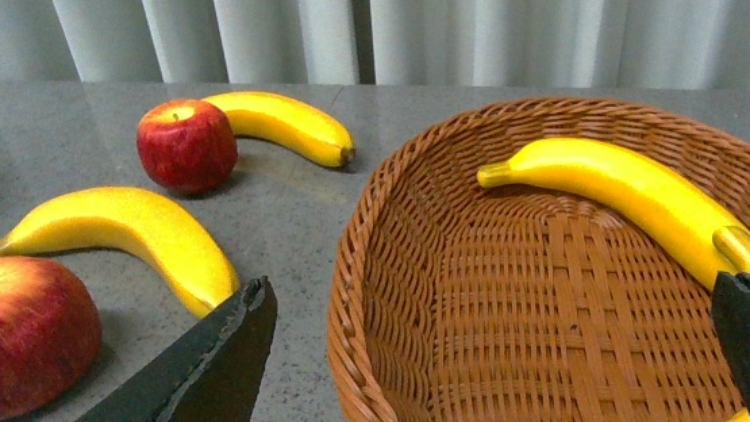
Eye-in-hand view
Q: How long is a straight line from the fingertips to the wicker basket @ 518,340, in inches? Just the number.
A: 7.5
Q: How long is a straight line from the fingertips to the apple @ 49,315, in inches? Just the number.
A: 9.3
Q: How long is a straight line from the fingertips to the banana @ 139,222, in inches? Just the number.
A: 11.6
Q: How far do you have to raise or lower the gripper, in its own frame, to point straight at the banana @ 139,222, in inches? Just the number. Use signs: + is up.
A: -4.9
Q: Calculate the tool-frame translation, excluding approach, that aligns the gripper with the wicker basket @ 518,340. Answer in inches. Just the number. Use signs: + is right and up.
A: (1.4, -5.7)
